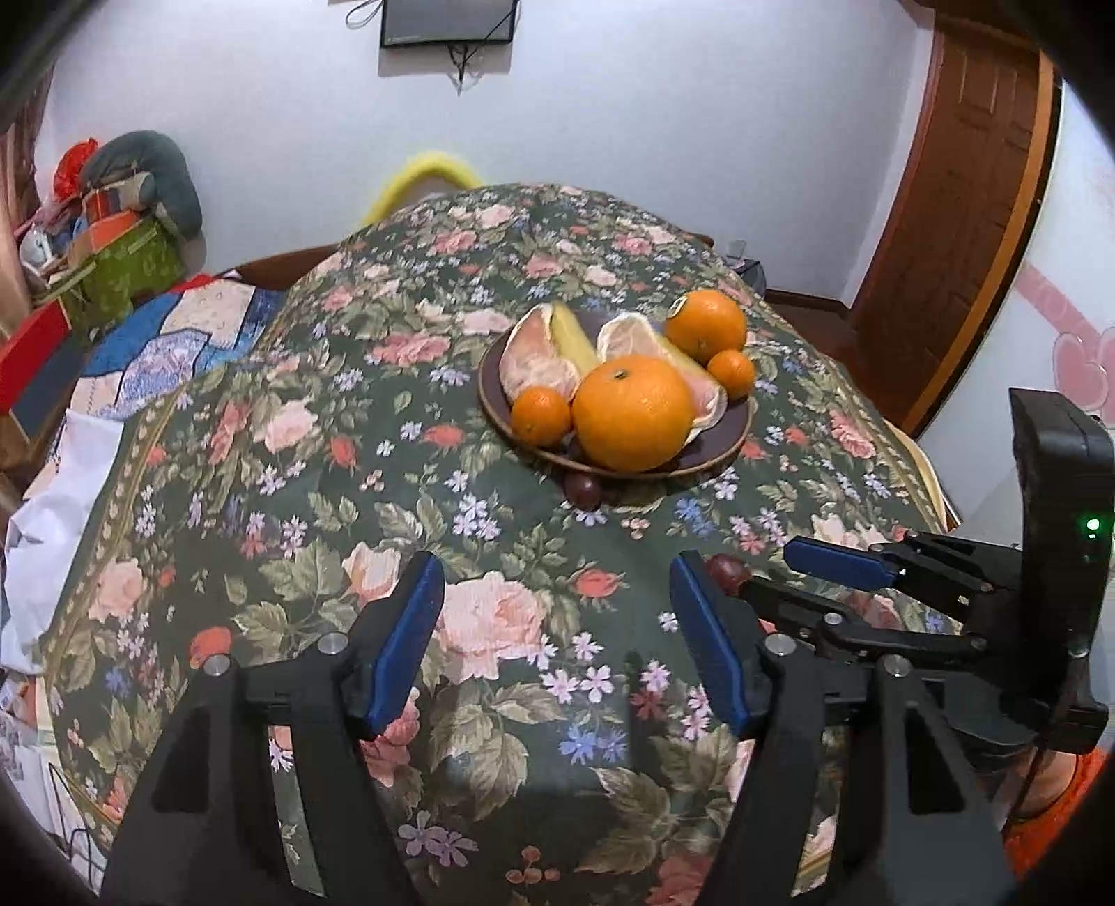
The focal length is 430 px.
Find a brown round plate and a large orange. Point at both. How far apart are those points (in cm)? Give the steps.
Brown round plate: pixel (718, 444), depth ≈ 25.6 cm
Large orange: pixel (633, 407), depth ≈ 20.7 cm
Difference across the image ≈ 6.6 cm
Depth difference = 25.6 − 20.7 = 4.9 cm
Distance = √(difference across the image² + depth difference²) = √(6.6² + 4.9²) = 8.2 cm
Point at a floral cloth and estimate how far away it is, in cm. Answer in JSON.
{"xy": [559, 759], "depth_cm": 13.3}
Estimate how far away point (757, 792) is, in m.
0.041
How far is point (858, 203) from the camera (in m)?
1.494
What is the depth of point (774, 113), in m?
1.143
